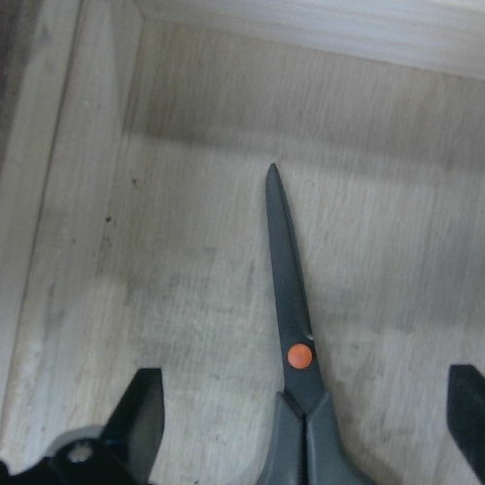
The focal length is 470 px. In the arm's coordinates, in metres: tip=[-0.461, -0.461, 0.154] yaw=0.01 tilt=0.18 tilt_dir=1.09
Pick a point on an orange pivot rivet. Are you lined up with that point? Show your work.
Orange pivot rivet: at (300, 356)
Going straight down, the gripper lands at: (293, 393)
Gap right in the image ≈ 0.003 m
Gap up in the image ≈ 0.015 m
Image right, in the arm's axes = (cos(yaw), sin(yaw)) = (cos(0.01), sin(0.01)) = (1.000, 0.010)
Image up, in the arm's axes = (-sin(yaw), cos(yaw)) = (-0.010, 1.000)
Move = gap right × image right + gap up × image up = 0.003 × (1.000, 0.010) + 0.015 × (-0.010, 1.000) = (0.003, 0.015) m
New position = tip + move = (-0.461, -0.461) + (0.003, 0.015) = (-0.458, -0.446) m
Distance to move = √(0.003² + 0.015²) = 0.015 m
Lined up (within 0.02 m)? 0.015 < 0.02, so yes
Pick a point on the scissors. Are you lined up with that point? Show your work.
Scissors: at (307, 455)
Going straight down, the gripper lands at: (293, 393)
Gap right in the image ≈ 0.006 m
Gap up in the image ≈ -0.023 m
Image right, in the arm's axes = (cos(yaw), sin(yaw)) = (cos(0.01), sin(0.01)) = (1.000, 0.010)
Image up, in the arm's axes = (-sin(yaw), cos(yaw)) = (-0.010, 1.000)
Move = gap right × image right + gap up × image up = 0.006 × (1.000, 0.010) + (-0.023) × (-0.010, 1.000) = (0.006, -0.023) m
New position = tip + move = (-0.461, -0.461) + (0.006, -0.023) = (-0.455, -0.484) m
Distance to move = √(0.006² + (-0.023)²) = 0.024 m
Lined up (within 0.02 m)? 0.024 ≥ 0.02, so no
